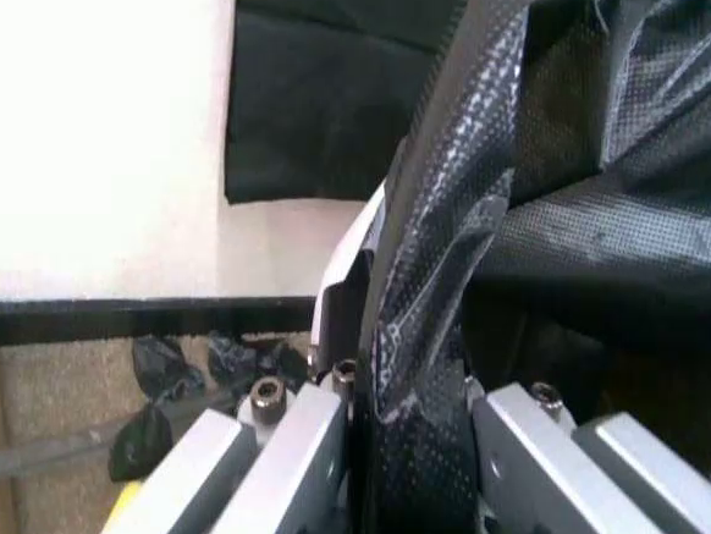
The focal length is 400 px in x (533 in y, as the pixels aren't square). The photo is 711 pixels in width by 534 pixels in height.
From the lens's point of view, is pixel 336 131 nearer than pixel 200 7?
No

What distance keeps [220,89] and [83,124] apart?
0.337 ft

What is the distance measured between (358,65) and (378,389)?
265 mm

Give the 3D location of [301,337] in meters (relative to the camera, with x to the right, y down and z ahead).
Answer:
(-0.076, 0.074, 0.550)

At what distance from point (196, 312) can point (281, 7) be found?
29.6 cm

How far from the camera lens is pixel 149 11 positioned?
262 mm

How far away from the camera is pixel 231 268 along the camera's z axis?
1.469 feet

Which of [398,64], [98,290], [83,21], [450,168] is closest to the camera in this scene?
[450,168]

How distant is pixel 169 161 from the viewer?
333 mm

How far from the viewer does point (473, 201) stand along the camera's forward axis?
80 millimetres

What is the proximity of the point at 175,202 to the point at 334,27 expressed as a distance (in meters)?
0.191

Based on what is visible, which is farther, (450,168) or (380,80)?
(380,80)

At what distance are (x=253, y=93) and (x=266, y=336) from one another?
291 mm

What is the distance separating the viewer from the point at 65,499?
1.181 ft

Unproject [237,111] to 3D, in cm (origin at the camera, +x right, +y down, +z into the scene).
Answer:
(-8.9, -8.8, 29.7)

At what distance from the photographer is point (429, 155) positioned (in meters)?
0.078

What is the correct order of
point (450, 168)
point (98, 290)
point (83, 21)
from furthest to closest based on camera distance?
point (98, 290)
point (83, 21)
point (450, 168)

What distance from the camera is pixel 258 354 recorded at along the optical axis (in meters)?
0.507

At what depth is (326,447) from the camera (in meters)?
0.078

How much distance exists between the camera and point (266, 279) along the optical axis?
18.81 inches

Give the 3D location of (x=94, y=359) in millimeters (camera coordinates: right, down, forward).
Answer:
(-291, 78, 427)

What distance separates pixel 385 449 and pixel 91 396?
0.445 metres
